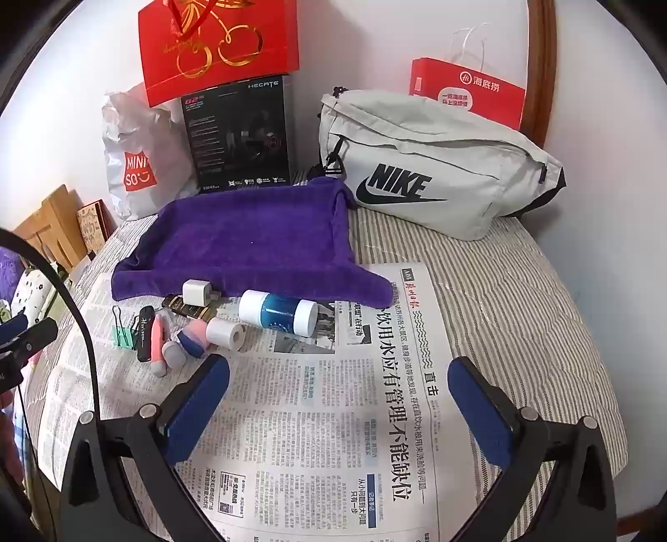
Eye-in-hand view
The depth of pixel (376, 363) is 9 inches.
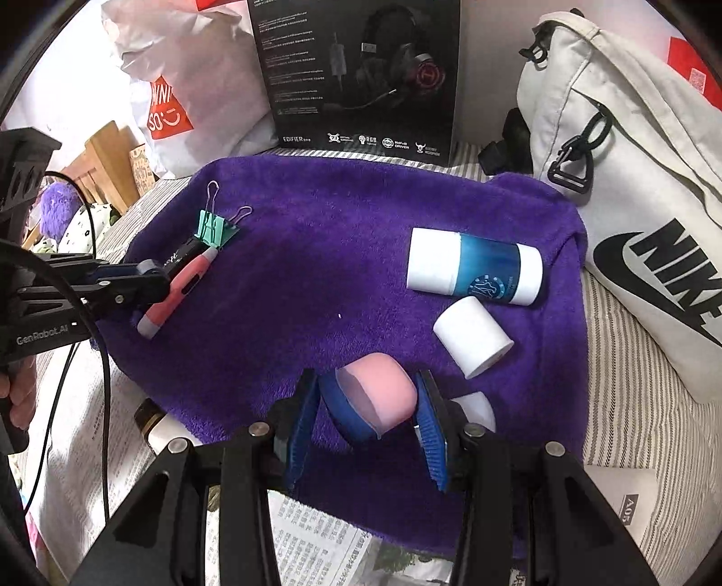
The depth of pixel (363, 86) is 8 inches.
